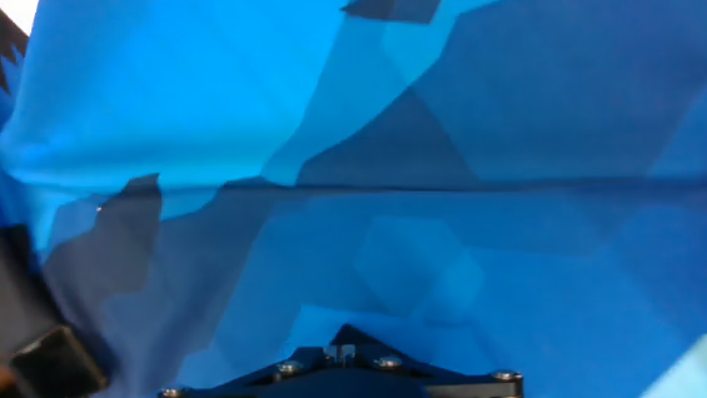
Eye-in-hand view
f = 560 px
From where the picture was taken, the surface at (185, 234) is about 44.6 cm away.
The surface at (192, 61) is at a depth of 38.4 cm.
Going straight from the surface at (135, 282) to the surface at (133, 259) covers 2.2 cm.
Between the surface at (269, 132) and the surface at (557, 140), the distance is 17.9 cm.
Measured from the camera, the surface at (531, 16) is 29.2 cm away.
The distance from the camera to the surface at (269, 132) comes out to 37.4 cm.
From the viewpoint of this photo, the surface at (133, 259) is 48.1 cm away.
